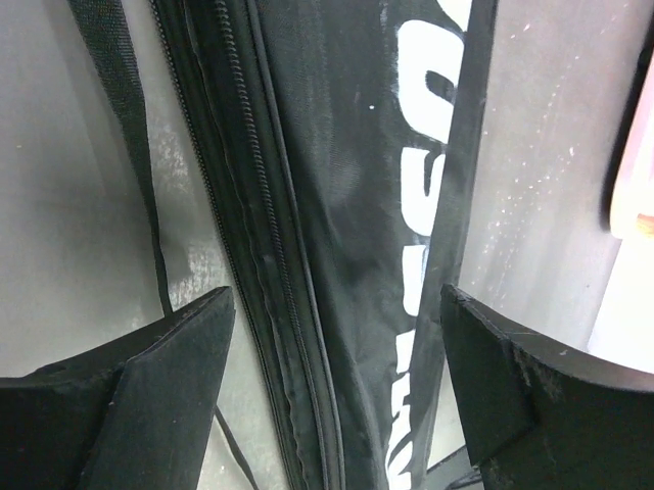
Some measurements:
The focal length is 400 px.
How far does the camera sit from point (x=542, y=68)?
Looks like 30.0 centimetres.

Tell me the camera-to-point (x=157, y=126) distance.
Estimated at 13.6 centimetres.

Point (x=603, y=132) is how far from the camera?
Close to 42.7 centimetres.

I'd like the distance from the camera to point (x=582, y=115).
37.8 centimetres from the camera.

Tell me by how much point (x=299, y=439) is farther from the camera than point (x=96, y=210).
Approximately 8.3 centimetres.

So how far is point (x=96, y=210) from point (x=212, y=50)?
They're about 6.6 centimetres apart.

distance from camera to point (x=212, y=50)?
I'd estimate 13.3 centimetres.

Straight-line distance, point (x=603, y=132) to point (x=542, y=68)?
Estimated: 18.5 centimetres.

